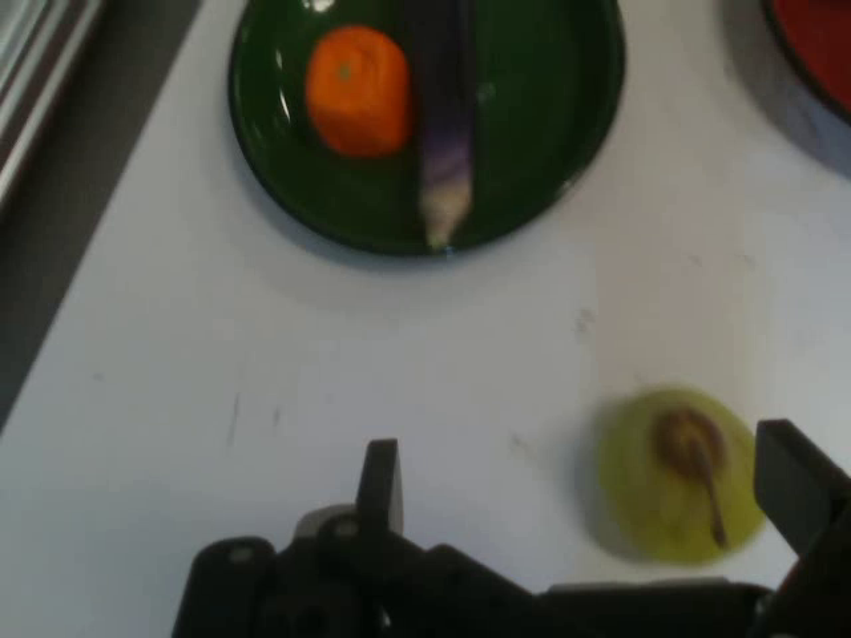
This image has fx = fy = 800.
(1) What's the straight distance from the round orange plush fruit @ x=359, y=76 over to the green plate @ x=551, y=59? Round it.
Solution: about 11 cm
(2) the round orange plush fruit @ x=359, y=76 how wide
Round it.
Solution: about 6 cm
(3) For this image, determine the depth of the round orange plush fruit @ x=359, y=76. Round it.
Solution: about 43 cm
